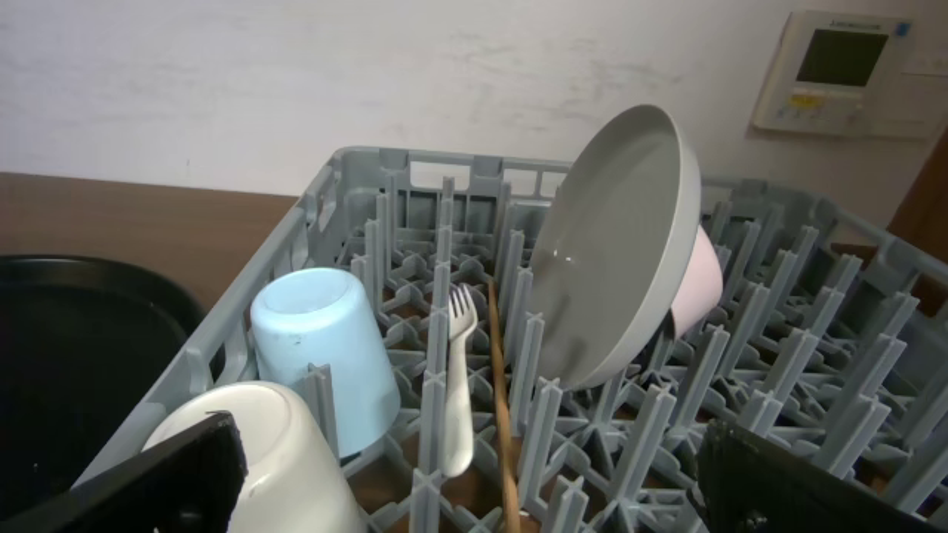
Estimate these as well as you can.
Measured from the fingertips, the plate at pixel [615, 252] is 246 mm away.
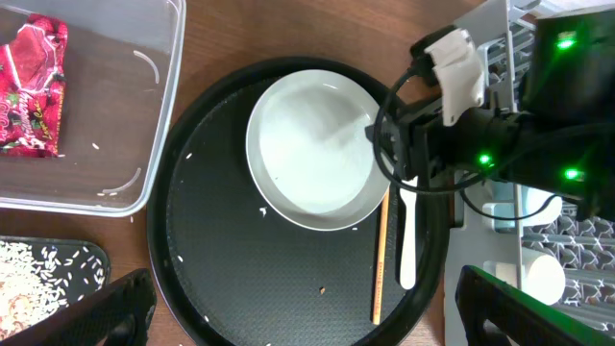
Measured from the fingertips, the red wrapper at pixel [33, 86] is 317 mm away.
